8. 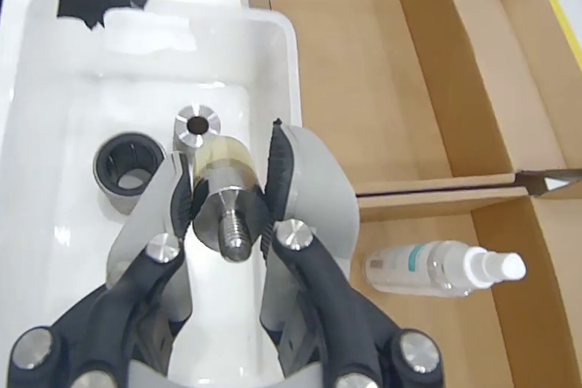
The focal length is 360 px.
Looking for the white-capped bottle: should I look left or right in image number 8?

Right

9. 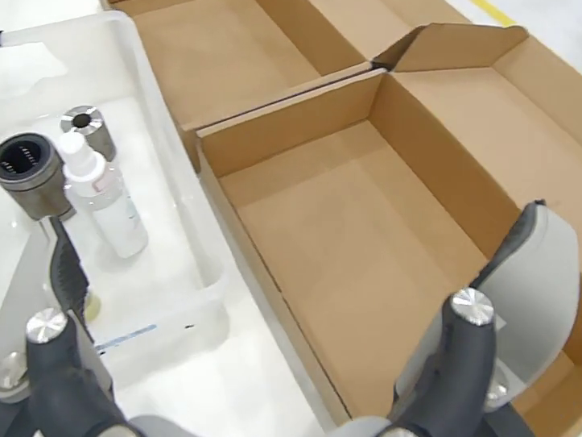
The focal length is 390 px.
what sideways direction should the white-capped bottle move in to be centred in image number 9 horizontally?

Right

